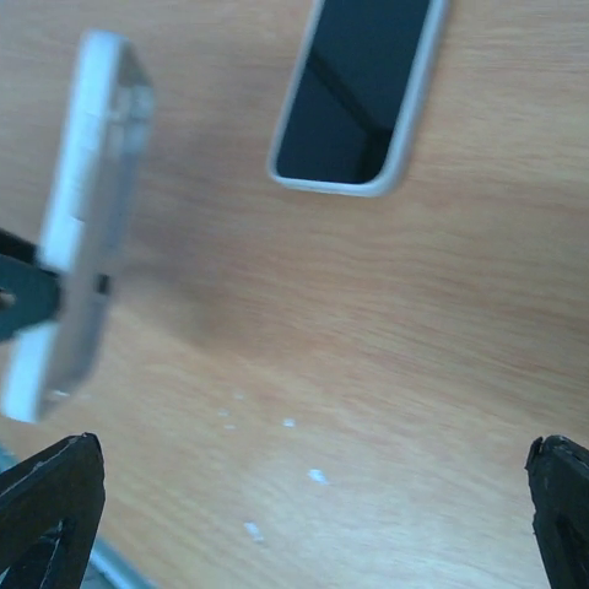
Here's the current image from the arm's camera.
Query: On a centred gripper, which side is a bumper pad against the white-rimmed phone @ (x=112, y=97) least needed, right or left?
Result: right
Query: Suppose a camera move to centre the white-rimmed phone is too small. Which side of centre will the white-rimmed phone still be on, right or left?
Result: left
